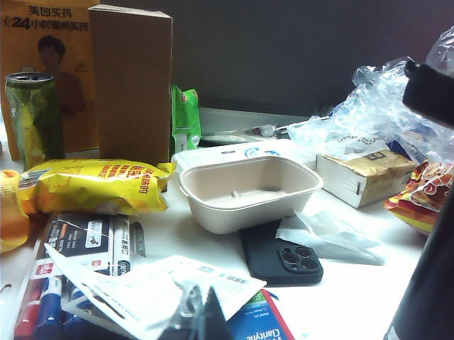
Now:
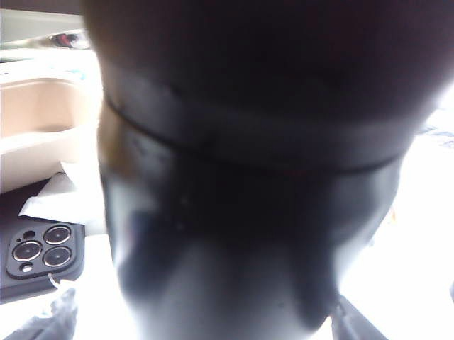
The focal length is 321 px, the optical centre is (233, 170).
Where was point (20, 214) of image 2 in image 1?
[276, 237]
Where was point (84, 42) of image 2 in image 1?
[270, 132]
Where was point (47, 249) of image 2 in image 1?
[301, 259]
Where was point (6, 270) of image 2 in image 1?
[284, 267]
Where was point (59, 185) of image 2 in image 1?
[293, 224]
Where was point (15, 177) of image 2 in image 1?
[271, 215]
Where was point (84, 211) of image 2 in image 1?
[314, 241]
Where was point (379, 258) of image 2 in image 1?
out of view
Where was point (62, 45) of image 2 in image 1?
[256, 134]
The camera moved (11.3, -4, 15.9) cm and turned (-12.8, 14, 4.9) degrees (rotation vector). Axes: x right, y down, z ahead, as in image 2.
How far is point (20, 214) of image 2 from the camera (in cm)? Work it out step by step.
Same point in image 1: (276, 237)
Lens distortion: small
Corrected for the turn = (276, 237) rotated by (12.8, -14, -4.9) degrees = (199, 163)
Shift in x = 199 - 20 = 179 px
Pixels from centre = 199 - 233 = -34 px
Depth = (focal length · move right - pixels from centre · move ahead) / shift = (321 · 11.3 - (-34) · 15.9) / 179 = (3627.3 - (-540.6)) / 179 = 4167.9 / 179 = 23.3 cm
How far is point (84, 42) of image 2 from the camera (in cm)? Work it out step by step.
Same point in image 1: (270, 132)
Lens distortion: small
Corrected for the turn = (270, 132) rotated by (12.8, -14, -4.9) degrees = (184, 56)
Shift in x = 184 - 84 = 100 px
Pixels from centre = 184 - 233 = -49 px
Depth = (focal length · move right - pixels from centre · move ahead) / shift = (321 · 11.3 - (-49) · 15.9) / 100 = (3627.3 - (-779.1)) / 100 = 4406.4 / 100 = 44.1 cm
